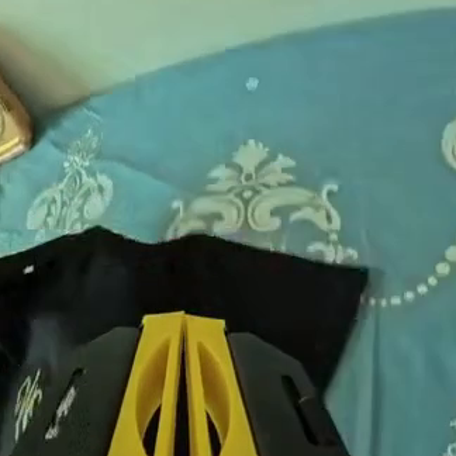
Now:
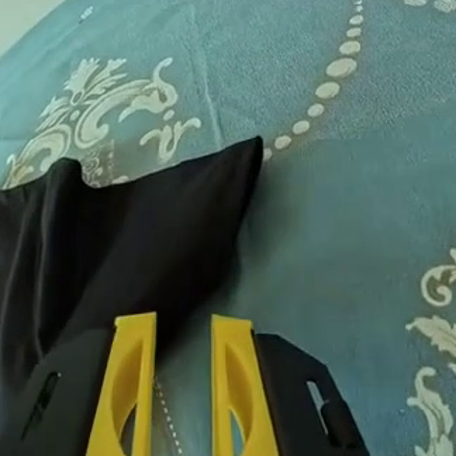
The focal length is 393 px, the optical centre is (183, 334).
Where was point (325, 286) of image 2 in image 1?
[416, 392]
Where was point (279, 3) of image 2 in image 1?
[422, 171]
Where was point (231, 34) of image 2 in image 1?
[385, 185]
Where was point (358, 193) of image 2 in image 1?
[443, 345]
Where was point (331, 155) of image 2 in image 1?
[434, 316]
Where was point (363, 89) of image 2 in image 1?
out of view
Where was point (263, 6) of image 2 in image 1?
[411, 168]
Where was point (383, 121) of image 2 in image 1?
out of view
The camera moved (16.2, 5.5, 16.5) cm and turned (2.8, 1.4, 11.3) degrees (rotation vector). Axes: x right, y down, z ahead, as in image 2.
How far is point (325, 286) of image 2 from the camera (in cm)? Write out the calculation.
In image 1: (416, 392)
Lens distortion: too large to triangulate
Depth ≈ 19.5 cm
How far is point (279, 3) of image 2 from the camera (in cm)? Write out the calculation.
In image 1: (422, 171)
Lens distortion: too large to triangulate
Depth ≈ 27.1 cm
